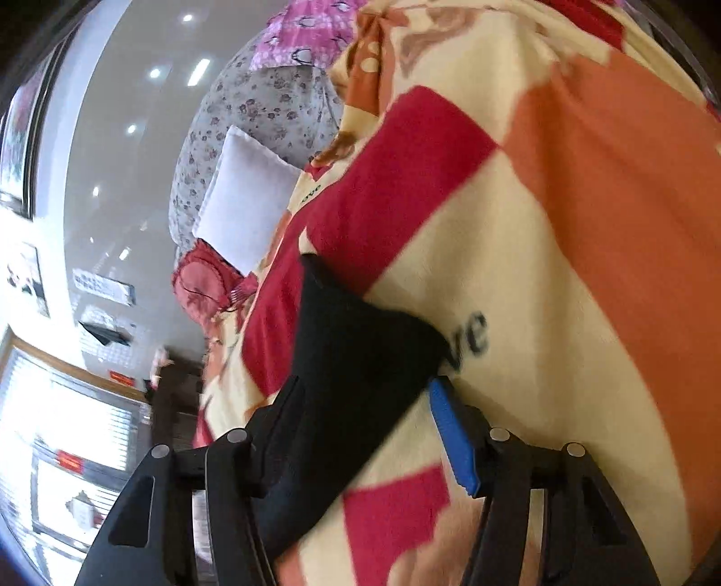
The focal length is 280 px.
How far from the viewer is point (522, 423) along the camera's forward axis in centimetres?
7.9

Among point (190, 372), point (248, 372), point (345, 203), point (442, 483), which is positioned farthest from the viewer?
point (190, 372)

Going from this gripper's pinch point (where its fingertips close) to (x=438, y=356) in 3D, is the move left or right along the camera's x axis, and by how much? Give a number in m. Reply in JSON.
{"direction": "right", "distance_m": 0.031}

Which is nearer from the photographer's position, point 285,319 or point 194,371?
point 285,319

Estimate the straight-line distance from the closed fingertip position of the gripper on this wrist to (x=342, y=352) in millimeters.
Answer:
20

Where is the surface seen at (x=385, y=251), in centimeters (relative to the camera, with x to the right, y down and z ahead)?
(1.1, -3.0, 14.1)

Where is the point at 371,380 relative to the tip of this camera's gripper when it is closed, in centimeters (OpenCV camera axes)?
(0.2, -0.2, 0.3)

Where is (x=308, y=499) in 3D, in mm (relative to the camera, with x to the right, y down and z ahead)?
(-37, 122, 145)

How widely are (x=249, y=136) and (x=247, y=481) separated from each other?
2.558 feet

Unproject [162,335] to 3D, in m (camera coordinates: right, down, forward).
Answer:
(-1.392, 0.180, 1.524)

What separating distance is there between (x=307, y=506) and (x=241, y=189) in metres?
0.715

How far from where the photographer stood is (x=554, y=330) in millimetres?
77

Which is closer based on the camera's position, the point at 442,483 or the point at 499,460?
the point at 499,460

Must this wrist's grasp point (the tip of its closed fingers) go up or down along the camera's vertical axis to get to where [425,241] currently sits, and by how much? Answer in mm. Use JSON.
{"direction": "up", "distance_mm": 68}

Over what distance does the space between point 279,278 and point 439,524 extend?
0.611 feet

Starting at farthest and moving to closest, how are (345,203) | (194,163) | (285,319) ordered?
1. (194,163)
2. (285,319)
3. (345,203)

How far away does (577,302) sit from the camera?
7.2cm

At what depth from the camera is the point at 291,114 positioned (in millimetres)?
619

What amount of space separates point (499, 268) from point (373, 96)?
43.9 cm

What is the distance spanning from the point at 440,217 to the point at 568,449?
4.22 inches

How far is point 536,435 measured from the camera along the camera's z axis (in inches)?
2.92

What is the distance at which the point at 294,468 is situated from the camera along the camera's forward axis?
13.9 cm

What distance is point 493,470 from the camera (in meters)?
0.063

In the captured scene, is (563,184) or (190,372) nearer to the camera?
(563,184)

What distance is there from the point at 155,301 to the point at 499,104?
71.44 inches

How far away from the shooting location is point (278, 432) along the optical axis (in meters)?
0.083

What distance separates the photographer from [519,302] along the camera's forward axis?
0.088 metres
